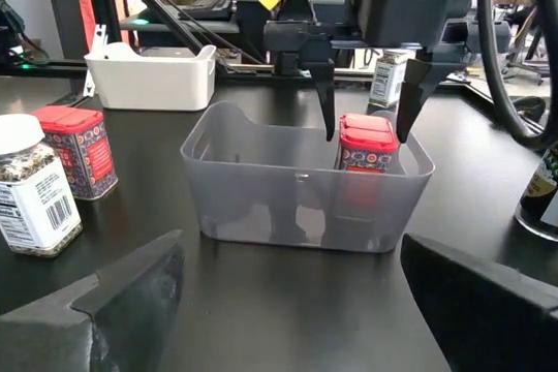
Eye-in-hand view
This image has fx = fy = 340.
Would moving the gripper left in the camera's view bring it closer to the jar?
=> yes
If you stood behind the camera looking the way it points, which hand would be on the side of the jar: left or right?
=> left
